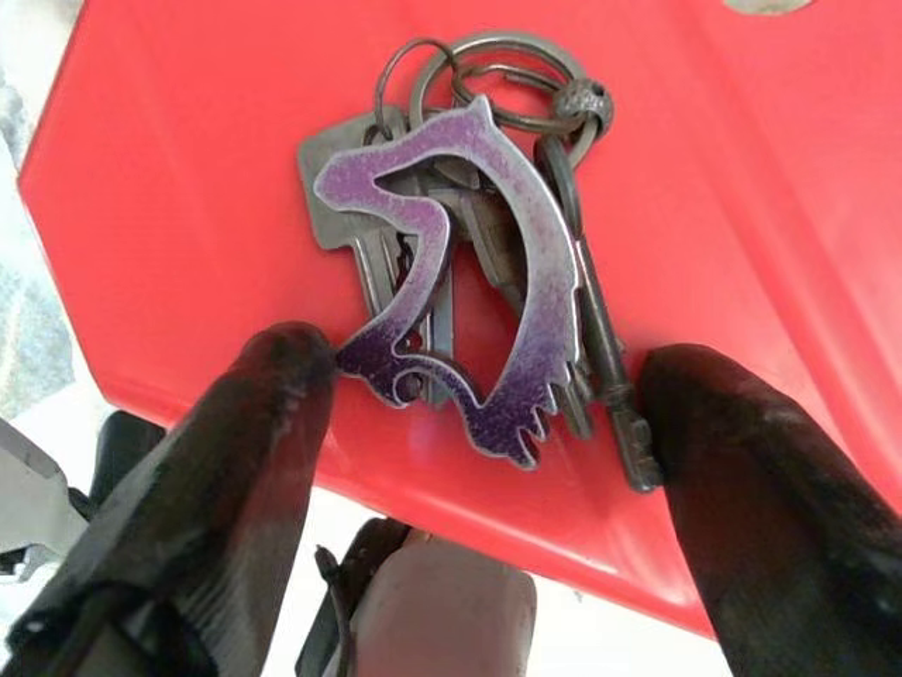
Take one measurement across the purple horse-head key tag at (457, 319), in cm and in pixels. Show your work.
Actual size ≈ 5.4 cm
Edge pixels: (430, 118), (475, 445)
Size in the image = √((475 - 430)² + (445 - 118)²) = 330 px
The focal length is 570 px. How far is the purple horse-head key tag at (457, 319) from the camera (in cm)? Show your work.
Distance from the camera = focal length · actual size / size in the image = 570 · 5.4 / 330 = 9.3 cm
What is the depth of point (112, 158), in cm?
12.0
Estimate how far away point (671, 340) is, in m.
0.098
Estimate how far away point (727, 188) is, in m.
0.102
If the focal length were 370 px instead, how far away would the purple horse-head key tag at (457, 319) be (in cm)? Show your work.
Distance from the camera = focal length · actual size / size in the image = 370 · 5.4 / 330 = 6.1 cm
